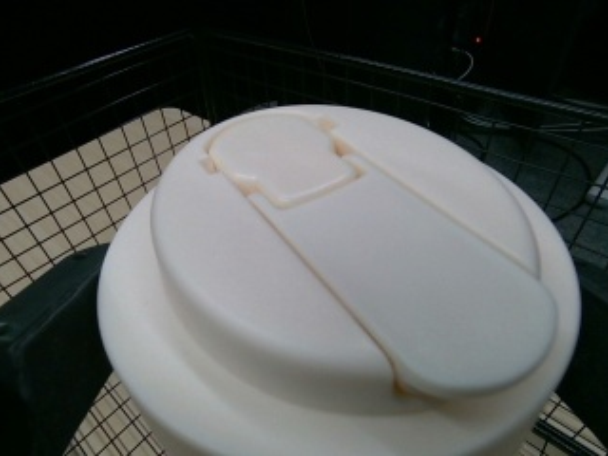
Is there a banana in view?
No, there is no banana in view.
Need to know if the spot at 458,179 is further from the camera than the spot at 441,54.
No.
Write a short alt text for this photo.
A close view of a cream-coloured container with a flip-tab top, with black wire mesh around it.
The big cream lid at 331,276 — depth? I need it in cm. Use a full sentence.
Relative to the camera, the big cream lid at 331,276 sits at a depth of 5.9 cm.
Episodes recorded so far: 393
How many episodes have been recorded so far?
393 episodes have been recorded so far.
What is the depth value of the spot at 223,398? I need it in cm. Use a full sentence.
The distance from the camera to the spot at 223,398 is 5.3 cm.
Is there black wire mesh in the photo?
Yes, there is.
